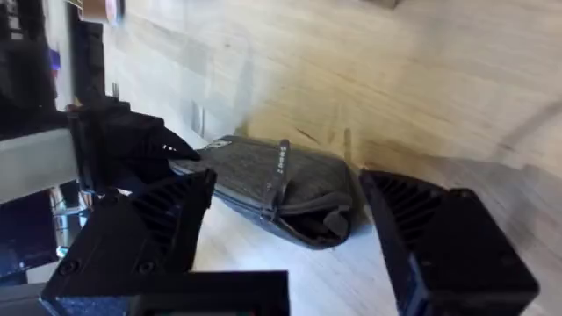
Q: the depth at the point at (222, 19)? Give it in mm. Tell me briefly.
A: The z-distance from the camera to the point at (222, 19) is 416 mm.
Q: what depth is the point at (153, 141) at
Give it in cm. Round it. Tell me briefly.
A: The depth of the point at (153, 141) is 36 cm.
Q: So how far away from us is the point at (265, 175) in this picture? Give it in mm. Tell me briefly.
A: Relative to the camera, the point at (265, 175) sits at a depth of 269 mm.
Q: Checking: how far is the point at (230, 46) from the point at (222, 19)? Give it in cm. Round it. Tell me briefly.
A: The distance from the point at (230, 46) to the point at (222, 19) is 4 cm.
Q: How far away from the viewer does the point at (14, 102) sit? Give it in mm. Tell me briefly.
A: Looking through the camera, the point at (14, 102) is about 345 mm away.
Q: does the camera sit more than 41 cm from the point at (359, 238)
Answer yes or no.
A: No
